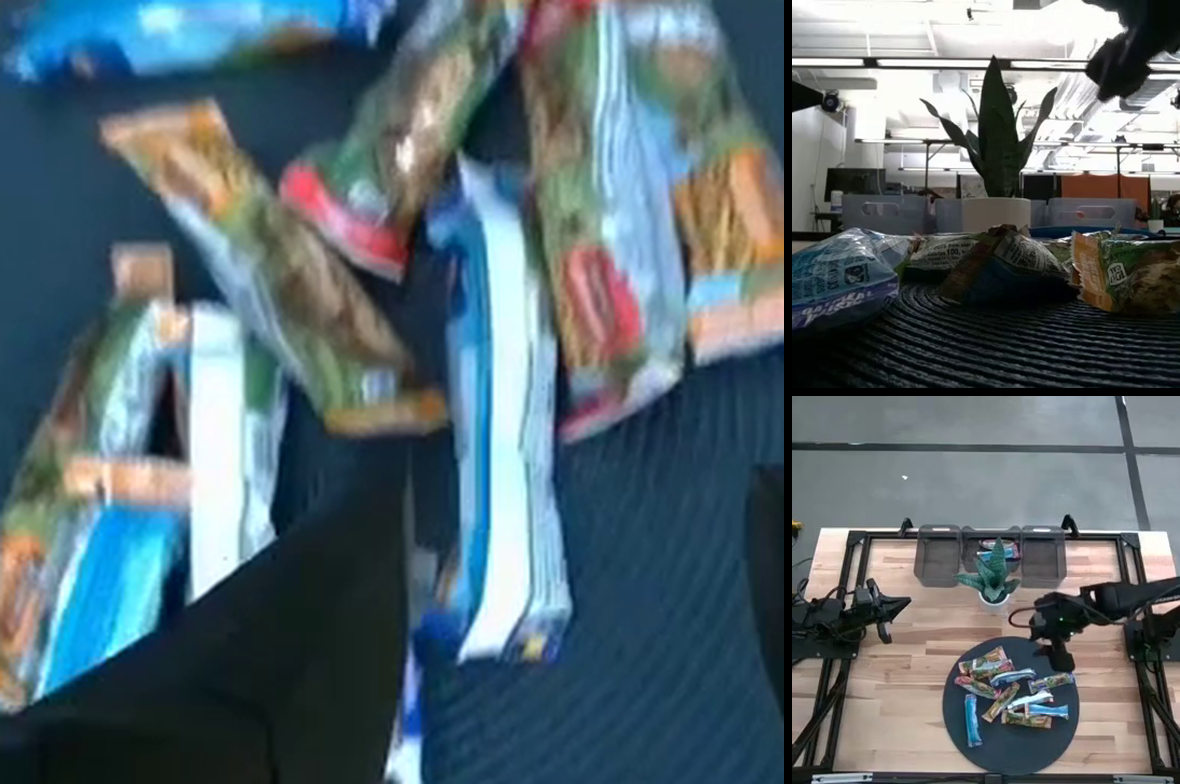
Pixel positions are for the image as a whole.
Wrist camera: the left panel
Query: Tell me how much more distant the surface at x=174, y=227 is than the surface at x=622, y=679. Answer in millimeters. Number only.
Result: 65
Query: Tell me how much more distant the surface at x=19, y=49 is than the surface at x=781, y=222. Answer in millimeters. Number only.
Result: 77
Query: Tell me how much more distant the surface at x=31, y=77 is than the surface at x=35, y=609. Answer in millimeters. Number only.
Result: 76
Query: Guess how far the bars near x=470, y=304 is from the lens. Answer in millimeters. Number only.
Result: 257
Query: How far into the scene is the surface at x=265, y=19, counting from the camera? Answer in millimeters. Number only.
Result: 300
